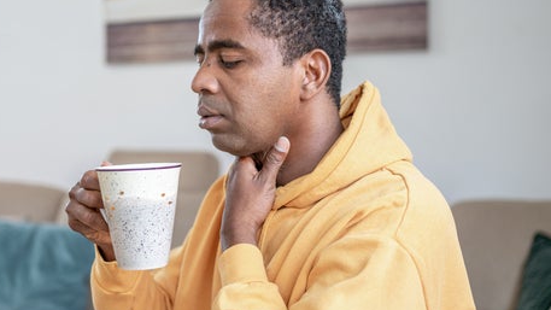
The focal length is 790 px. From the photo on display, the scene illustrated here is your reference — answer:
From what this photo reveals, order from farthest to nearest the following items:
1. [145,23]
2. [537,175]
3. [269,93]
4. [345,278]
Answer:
[145,23] > [537,175] > [269,93] > [345,278]

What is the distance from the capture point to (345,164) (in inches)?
41.5

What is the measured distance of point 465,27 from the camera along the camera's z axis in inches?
105

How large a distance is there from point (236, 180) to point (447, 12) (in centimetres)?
184

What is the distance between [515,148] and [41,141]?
6.46 ft

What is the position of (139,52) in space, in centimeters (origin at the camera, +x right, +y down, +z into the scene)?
(-55, -42, 318)

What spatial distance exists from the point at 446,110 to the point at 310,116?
169 cm

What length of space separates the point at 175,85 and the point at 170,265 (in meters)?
1.84

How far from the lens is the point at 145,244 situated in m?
0.97

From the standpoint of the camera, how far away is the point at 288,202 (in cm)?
110

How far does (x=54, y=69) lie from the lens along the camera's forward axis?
337cm

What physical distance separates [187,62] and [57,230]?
0.90 meters

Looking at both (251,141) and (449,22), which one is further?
(449,22)

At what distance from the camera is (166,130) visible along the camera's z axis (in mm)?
3149

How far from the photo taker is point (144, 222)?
954 millimetres

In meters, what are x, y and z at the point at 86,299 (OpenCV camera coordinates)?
(-0.60, 0.46, 2.48)

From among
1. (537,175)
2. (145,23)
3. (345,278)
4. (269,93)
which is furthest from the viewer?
(145,23)

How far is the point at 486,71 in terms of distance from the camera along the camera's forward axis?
2646mm

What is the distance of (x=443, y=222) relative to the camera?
0.98 meters

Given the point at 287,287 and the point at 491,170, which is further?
the point at 491,170

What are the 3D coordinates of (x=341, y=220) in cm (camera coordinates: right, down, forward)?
(8, 8, 99)

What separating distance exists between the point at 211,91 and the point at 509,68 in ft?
5.89

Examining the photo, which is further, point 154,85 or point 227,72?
point 154,85
